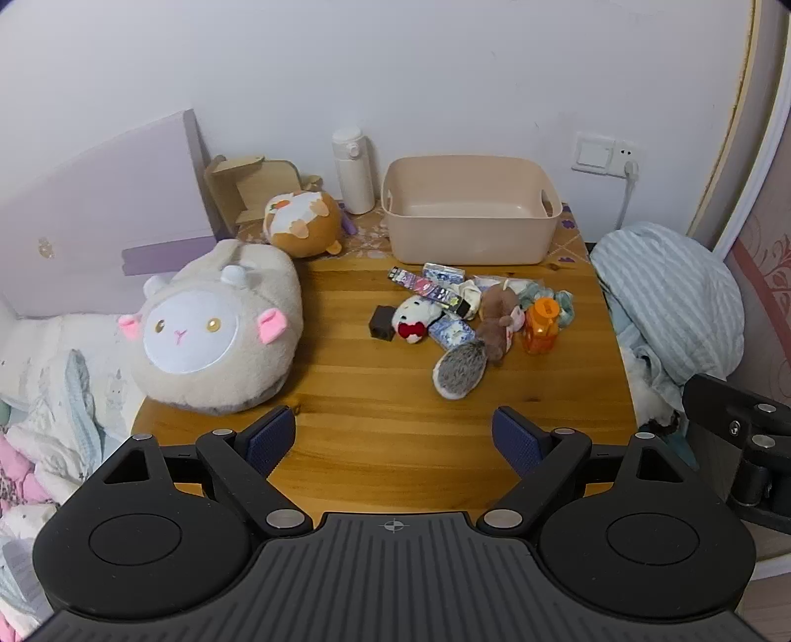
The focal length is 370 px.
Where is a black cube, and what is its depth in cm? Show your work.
Position in the image: (382, 324)
Edge pixels: (381, 340), (383, 305)
Span in the image = sqrt((383 - 381)^2 + (340 - 305)^2) = 35 px
True span: about 5.4 cm
Depth = focal length * true span / span in the image = 370 * 5.4 / 35 = 57.1 cm
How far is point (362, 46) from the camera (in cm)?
51.2
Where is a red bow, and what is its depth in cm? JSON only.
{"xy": [411, 329], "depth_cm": 52.5}
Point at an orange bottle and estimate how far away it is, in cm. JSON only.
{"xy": [542, 324], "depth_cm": 47.2}
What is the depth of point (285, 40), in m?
0.488
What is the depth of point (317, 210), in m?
0.623
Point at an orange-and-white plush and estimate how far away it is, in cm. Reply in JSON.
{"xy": [303, 222], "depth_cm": 61.5}
